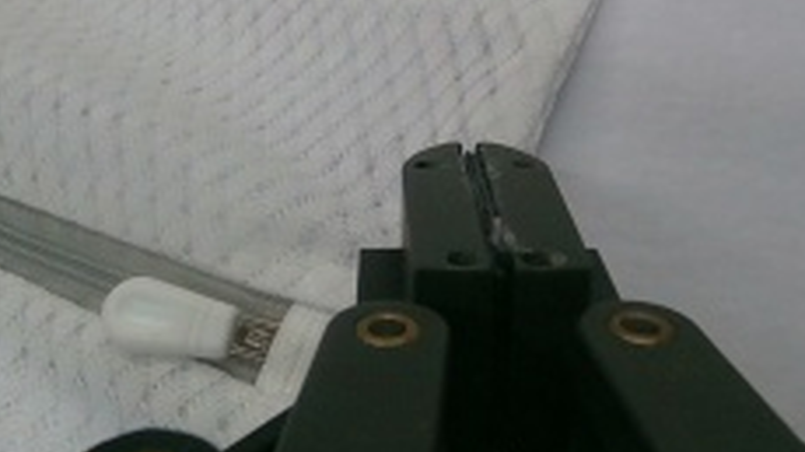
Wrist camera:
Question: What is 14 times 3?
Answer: It's 42.

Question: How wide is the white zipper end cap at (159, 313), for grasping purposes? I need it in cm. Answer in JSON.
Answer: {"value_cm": 1.0}

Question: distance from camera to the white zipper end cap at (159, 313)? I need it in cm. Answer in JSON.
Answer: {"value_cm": 11.2}

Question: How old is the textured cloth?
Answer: The photo can't show how old the cloth is.

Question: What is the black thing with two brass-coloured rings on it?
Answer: It is a gripper, with its two jaws close together.

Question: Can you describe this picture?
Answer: A black gripper is held over a white textured fabric, with a grey strip and a small rounded white piece to the left and a smooth pale surface to the right.

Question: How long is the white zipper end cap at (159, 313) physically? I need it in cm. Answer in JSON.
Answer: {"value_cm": 2.0}

